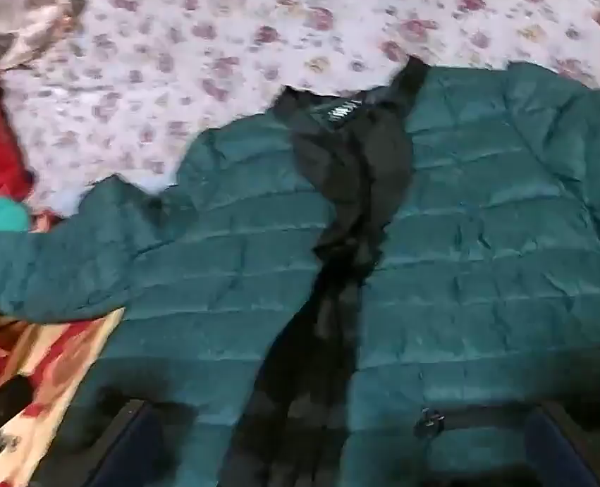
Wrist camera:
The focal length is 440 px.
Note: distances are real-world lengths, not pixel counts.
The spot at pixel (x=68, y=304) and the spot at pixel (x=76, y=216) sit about 114 mm from each other.
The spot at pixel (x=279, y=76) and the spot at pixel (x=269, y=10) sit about 99 mm from each other.
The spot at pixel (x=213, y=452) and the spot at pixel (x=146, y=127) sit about 537 mm from each other.
